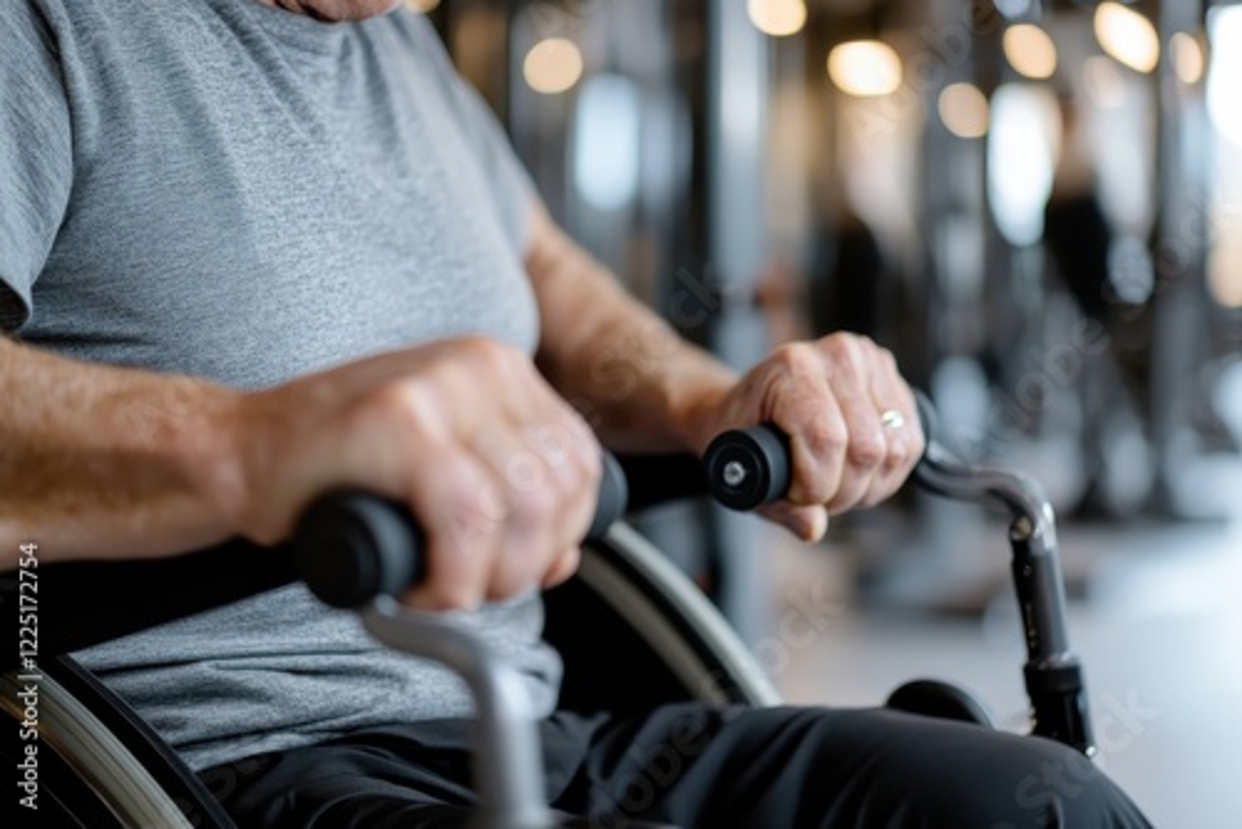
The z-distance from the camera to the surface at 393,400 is 861 mm.
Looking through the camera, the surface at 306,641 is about 1125 mm away.
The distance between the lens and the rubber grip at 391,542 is 845 mm.
